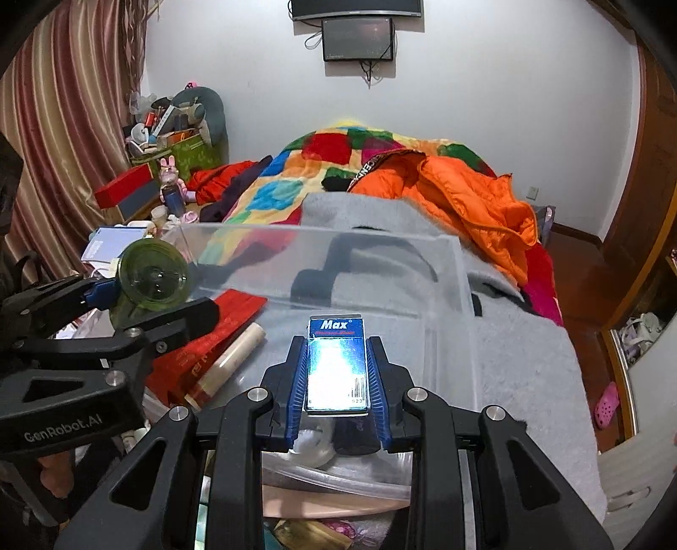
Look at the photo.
Comparing the point at (175, 175) and the blue Max box located at (337, 364), the smaller distance from the camera belongs to the blue Max box located at (337, 364).
Looking at the point at (235, 421) and the red packet located at (228, 321), what sits nearer the lens is the point at (235, 421).
The distance between the lens and the point at (480, 353) is 17.8 cm.
Out of the point at (287, 265) and the point at (158, 180), the one further from the camera is the point at (158, 180).
